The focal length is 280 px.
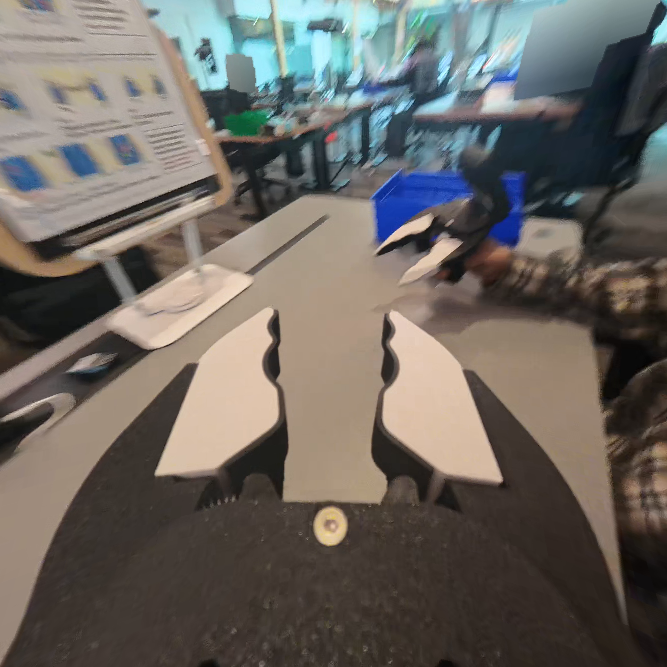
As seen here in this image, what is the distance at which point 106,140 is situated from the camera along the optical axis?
0.35m

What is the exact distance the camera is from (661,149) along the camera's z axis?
338.8 centimetres

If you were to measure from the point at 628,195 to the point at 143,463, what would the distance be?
12.623 feet

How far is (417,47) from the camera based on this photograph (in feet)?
11.68

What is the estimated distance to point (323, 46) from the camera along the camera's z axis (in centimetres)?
460.8

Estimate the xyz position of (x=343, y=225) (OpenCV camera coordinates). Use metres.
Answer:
(0.026, -0.286, 0.740)

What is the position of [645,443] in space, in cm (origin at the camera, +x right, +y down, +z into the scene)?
(32.3, 11.4, 29.0)

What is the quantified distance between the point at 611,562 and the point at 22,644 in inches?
13.69

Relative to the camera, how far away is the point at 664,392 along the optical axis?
311mm

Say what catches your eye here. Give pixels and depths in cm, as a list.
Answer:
- blue box (408,202): 55.4 cm
- grey table (324,274): 57.0 cm
- white stand (180,307): 51.1 cm

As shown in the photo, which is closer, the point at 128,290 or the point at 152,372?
the point at 152,372

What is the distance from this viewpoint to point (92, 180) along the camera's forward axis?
345 millimetres

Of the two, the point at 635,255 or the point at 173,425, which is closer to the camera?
the point at 173,425

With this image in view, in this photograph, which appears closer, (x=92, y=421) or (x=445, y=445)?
(x=445, y=445)

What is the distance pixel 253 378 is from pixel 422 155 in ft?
16.05

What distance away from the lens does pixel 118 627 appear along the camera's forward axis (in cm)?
3.8

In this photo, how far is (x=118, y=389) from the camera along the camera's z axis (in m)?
0.39

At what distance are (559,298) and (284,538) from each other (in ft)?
1.66
